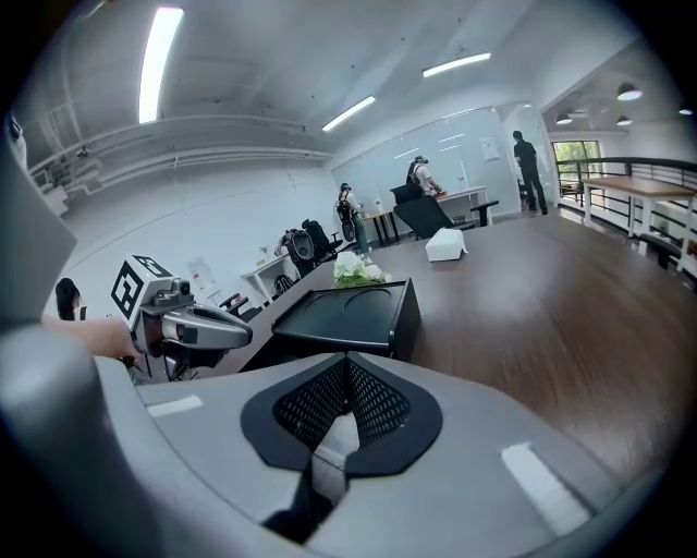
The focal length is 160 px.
In this image, the depth of pixel (452, 196) is roughly 2.50 m.
In camera coordinates, pixel (469, 347) has a depth of 0.19 m.
The camera depth at pixel (396, 239) is 3.66 m.
Relative to the camera, pixel (267, 192) sits at a depth of 3.10 m.
